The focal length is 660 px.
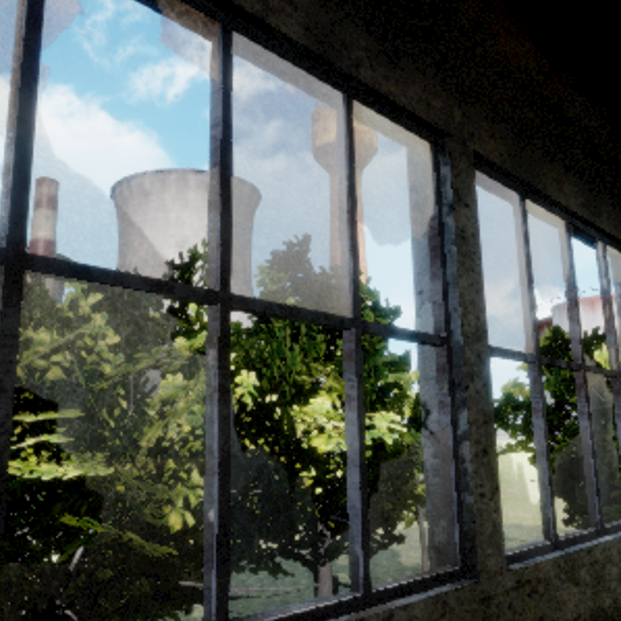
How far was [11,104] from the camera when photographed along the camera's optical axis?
6.84ft

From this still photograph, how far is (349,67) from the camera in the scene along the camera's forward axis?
3.53 meters

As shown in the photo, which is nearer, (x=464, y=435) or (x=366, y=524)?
(x=366, y=524)

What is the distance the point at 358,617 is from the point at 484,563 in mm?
1197

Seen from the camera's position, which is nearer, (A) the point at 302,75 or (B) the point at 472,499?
(A) the point at 302,75

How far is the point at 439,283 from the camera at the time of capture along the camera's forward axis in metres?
4.17

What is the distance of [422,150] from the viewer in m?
4.43

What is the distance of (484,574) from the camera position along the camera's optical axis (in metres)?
3.94

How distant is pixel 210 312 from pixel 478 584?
2296mm

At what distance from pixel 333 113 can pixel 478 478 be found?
74.9 metres

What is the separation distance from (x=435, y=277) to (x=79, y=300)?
237 inches

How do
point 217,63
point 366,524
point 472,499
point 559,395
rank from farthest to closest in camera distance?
point 559,395
point 472,499
point 366,524
point 217,63

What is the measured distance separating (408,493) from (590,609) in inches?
499

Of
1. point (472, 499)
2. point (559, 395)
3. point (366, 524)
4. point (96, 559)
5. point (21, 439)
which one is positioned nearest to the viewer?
point (366, 524)

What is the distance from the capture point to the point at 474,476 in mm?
3996

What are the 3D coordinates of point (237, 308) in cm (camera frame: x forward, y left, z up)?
(277, 32, 2)

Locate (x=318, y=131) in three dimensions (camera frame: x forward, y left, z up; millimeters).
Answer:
(76043, -540, 20761)

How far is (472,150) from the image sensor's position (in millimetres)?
4578

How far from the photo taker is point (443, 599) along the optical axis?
357cm

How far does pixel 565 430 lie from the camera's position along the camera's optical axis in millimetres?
26113

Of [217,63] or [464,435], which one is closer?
[217,63]

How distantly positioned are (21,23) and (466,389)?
3048 millimetres

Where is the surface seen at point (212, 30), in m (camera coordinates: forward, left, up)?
(2.92, 0.45, 1.28)
